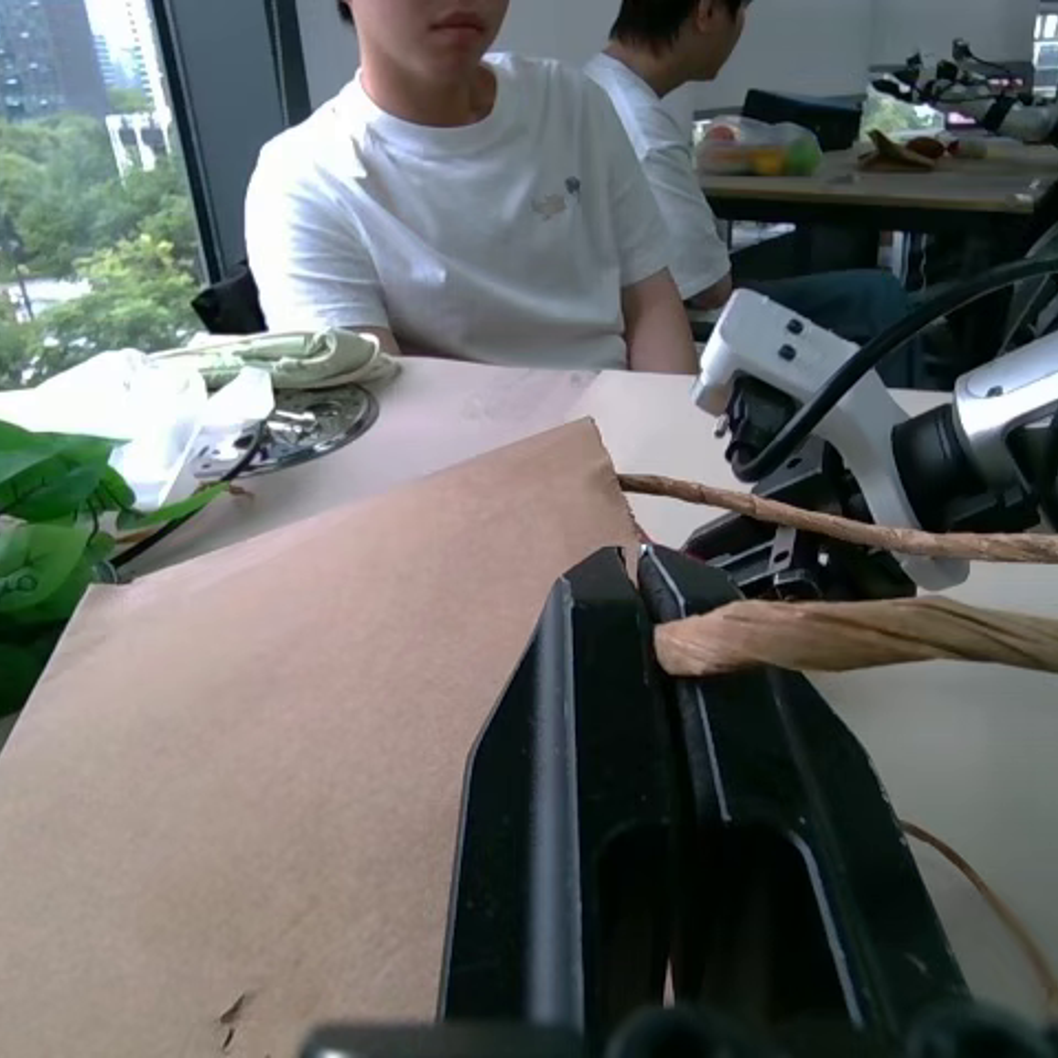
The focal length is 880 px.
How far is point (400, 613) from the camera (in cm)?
14.2
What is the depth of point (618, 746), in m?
0.06
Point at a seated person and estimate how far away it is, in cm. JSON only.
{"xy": [457, 197], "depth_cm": 85.9}
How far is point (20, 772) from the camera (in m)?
0.15
